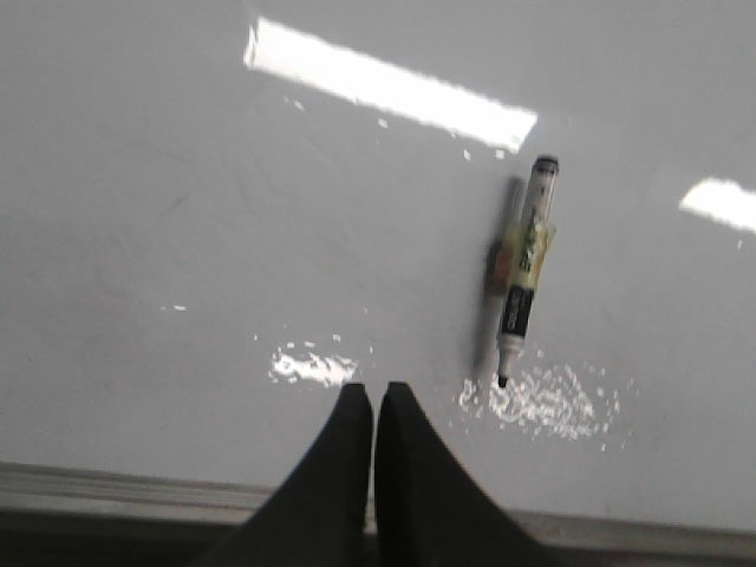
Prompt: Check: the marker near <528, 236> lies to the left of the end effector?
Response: no

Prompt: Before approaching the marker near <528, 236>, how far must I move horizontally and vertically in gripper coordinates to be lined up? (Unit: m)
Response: The gripper should go 0.087 meters right and 0.030 meters down.

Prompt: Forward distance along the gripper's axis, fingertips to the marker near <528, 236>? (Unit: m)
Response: Estimated 0.210 meters.

